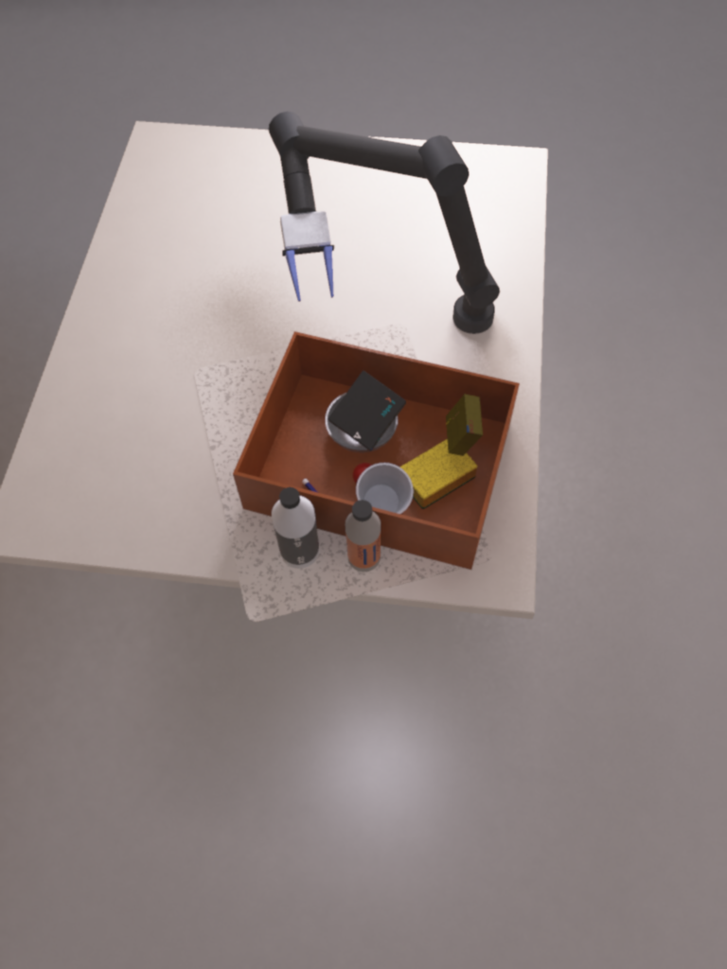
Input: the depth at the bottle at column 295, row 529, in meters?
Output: ~1.32 m
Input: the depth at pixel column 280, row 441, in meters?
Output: ~1.56 m
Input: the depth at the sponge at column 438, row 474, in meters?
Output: ~1.47 m
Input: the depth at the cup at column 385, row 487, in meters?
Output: ~1.49 m
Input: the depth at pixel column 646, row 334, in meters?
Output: ~2.67 m
